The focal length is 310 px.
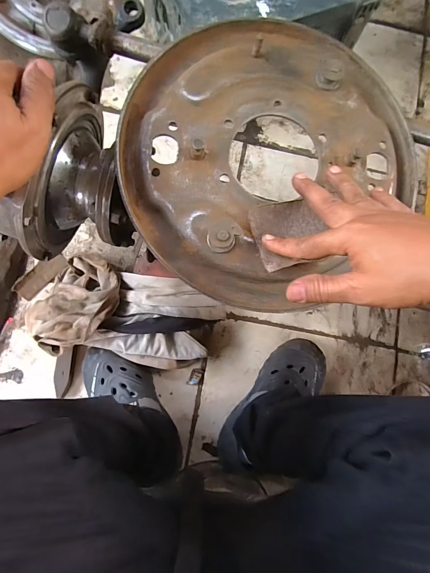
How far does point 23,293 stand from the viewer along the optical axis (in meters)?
0.617

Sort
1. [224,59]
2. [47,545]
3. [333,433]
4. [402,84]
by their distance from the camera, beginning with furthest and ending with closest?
[402,84], [333,433], [224,59], [47,545]

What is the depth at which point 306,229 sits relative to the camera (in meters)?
0.303

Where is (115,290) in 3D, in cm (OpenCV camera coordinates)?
(-18.2, 0.7, 55.9)

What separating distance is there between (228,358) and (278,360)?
0.338 feet

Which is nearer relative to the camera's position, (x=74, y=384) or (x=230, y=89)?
(x=230, y=89)

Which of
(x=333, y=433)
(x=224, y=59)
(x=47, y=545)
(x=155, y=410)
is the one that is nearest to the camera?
(x=47, y=545)

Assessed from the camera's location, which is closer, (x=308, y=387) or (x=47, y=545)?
(x=47, y=545)

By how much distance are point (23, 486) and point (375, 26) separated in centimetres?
106.0

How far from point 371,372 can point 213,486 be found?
0.394 m

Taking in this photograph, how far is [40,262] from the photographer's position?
2.077ft

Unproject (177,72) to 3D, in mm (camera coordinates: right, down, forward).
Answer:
(-39, -219, 314)

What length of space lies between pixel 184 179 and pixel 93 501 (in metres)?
0.295

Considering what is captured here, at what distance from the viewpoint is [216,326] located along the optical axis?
2.127 ft

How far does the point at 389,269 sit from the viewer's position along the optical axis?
0.209m

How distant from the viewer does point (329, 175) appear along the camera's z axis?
29.6 centimetres

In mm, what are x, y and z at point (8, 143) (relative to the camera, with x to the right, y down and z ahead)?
(-147, -102, 219)

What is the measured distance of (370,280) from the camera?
0.217 metres

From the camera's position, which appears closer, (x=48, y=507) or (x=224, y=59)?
(x=48, y=507)

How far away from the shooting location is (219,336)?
0.644m

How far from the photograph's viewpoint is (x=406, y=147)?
1.091 feet

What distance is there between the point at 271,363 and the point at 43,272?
19.56 inches

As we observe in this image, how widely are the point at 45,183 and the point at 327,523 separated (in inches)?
16.33
